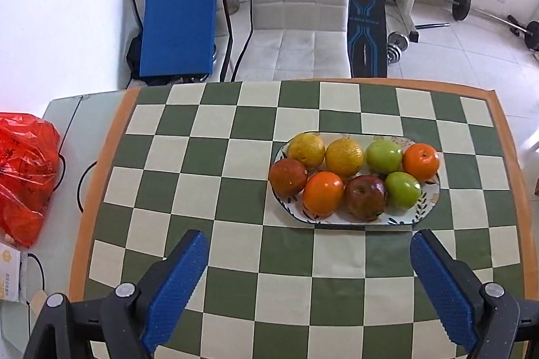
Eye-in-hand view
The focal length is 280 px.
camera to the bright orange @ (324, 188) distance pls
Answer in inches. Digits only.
15
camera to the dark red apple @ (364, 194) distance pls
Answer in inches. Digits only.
15
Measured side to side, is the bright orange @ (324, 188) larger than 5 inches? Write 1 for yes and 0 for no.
0
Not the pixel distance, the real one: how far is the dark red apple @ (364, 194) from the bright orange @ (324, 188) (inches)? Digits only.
2
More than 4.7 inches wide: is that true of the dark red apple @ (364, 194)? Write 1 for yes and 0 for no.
0
